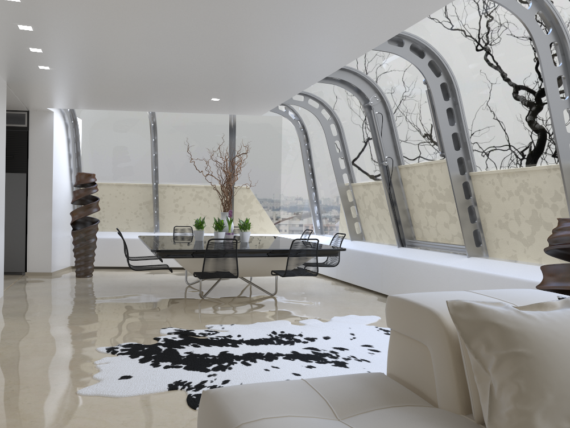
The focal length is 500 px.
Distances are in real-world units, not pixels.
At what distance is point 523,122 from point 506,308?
3842mm

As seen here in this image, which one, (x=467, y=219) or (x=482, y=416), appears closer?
(x=482, y=416)

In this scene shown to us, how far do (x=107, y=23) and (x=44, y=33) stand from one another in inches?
31.1

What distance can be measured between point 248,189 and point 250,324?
17.4 ft

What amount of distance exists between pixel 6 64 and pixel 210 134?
453 centimetres

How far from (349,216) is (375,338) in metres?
4.18

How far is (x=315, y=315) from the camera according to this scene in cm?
599

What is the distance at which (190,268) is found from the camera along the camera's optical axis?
21.2ft

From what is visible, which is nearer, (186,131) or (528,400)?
(528,400)

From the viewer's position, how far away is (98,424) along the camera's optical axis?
2871 mm

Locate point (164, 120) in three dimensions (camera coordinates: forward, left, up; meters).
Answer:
(9.88, 2.37, 1.83)

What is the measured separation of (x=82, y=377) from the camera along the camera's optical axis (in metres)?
3.67

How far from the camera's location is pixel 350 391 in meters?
2.13

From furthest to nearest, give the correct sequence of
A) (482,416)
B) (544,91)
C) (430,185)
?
(430,185), (544,91), (482,416)

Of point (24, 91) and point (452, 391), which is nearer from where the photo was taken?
point (452, 391)

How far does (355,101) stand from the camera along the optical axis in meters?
7.92

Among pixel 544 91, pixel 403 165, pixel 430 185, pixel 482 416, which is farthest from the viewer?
pixel 403 165

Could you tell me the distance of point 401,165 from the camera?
7218 mm

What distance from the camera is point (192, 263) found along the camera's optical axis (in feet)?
20.9

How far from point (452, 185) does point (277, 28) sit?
279 centimetres

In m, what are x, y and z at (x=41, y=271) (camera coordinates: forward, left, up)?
(8.92, 4.31, -1.02)

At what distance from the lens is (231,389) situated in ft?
6.95

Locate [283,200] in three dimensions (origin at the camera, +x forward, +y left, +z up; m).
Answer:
(10.63, 0.03, 0.29)
